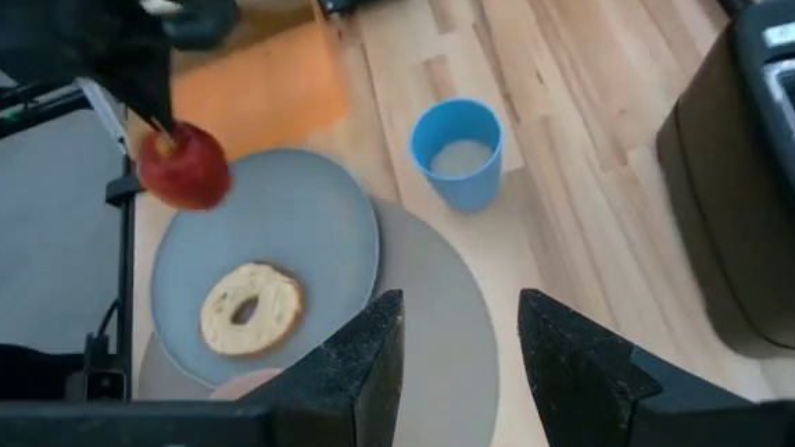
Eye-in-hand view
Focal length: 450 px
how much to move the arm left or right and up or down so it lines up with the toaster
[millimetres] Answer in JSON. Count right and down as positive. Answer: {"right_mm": 202, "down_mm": -12}
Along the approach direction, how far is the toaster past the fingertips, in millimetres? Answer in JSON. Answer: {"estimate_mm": 182}
